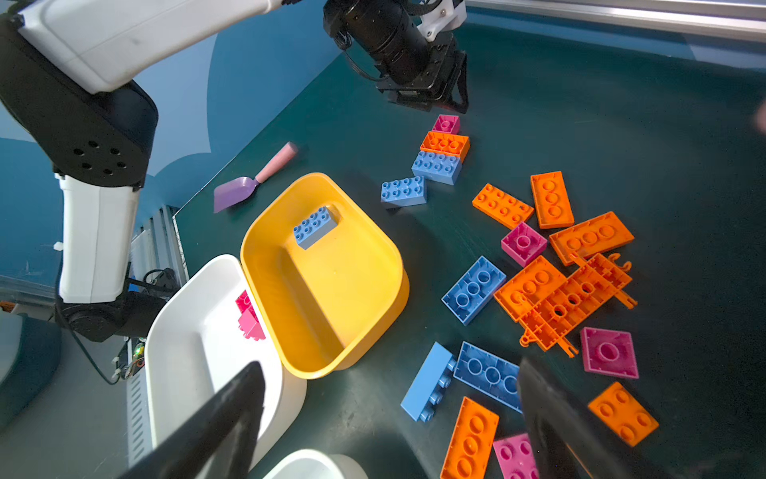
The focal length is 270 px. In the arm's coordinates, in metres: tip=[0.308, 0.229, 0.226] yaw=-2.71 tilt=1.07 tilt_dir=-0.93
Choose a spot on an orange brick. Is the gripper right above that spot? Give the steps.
Orange brick: at (615, 406)
Spot straight below the gripper: (458, 391)
Error right in the picture: about 0.122 m
Error up in the picture: about -0.013 m
Picture right, in the arm's axes = (cos(yaw), sin(yaw)) = (cos(-2.71), sin(-2.71)) = (-0.908, -0.418)
Picture up, in the arm's axes = (-sin(yaw), cos(yaw)) = (0.418, -0.908)
Move = error right * picture right + error up * picture up = 0.122 * (-0.908, -0.418) + (-0.013) * (0.418, -0.908) = (-0.116, -0.039) m
Goal = tip + move = (0.308, 0.229) + (-0.116, -0.039) = (0.192, 0.190) m
Distance to move = sqrt((-0.116)^2 + (-0.039)^2) = 0.122 m
Lined up (within 0.02 m)? 0.122 >= 0.02, so no
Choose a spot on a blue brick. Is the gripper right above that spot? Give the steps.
Blue brick: at (472, 291)
Spot straight below the gripper: (458, 391)
Error right in the picture: about 0.029 m
Error up in the picture: about 0.086 m
Picture right, in the arm's axes = (cos(yaw), sin(yaw)) = (cos(-2.71), sin(-2.71)) = (-0.908, -0.418)
Picture up, in the arm's axes = (-sin(yaw), cos(yaw)) = (0.418, -0.908)
Move = error right * picture right + error up * picture up = 0.029 * (-0.908, -0.418) + 0.086 * (0.418, -0.908) = (0.010, -0.090) m
Goal = tip + move = (0.308, 0.229) + (0.010, -0.090) = (0.318, 0.139) m
Distance to move = sqrt(0.010^2 + (-0.090)^2) = 0.091 m
Lined up (within 0.02 m)? 0.091 >= 0.02, so no
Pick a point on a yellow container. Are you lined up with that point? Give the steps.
Yellow container: at (331, 291)
Spot straight below the gripper: (458, 391)
Error right in the picture: about -0.154 m
Error up in the picture: about 0.112 m
Picture right, in the arm's axes = (cos(yaw), sin(yaw)) = (cos(-2.71), sin(-2.71)) = (-0.908, -0.418)
Picture up, in the arm's axes = (-sin(yaw), cos(yaw)) = (0.418, -0.908)
Move = error right * picture right + error up * picture up = -0.154 * (-0.908, -0.418) + 0.112 * (0.418, -0.908) = (0.187, -0.037) m
Goal = tip + move = (0.308, 0.229) + (0.187, -0.037) = (0.495, 0.192) m
Distance to move = sqrt(0.187^2 + (-0.037)^2) = 0.191 m
Lined up (within 0.02 m)? 0.191 >= 0.02, so no
